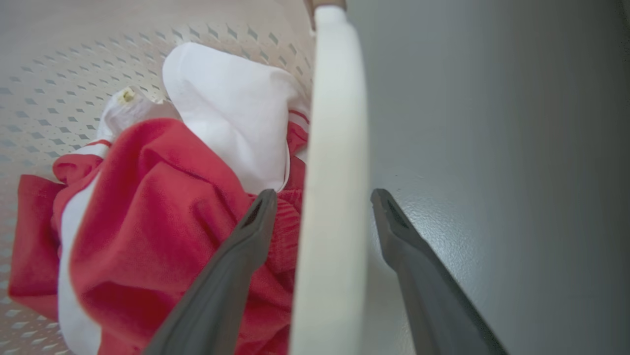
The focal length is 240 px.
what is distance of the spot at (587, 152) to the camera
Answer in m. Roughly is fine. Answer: 0.16 meters
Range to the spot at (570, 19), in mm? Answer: 170 millimeters
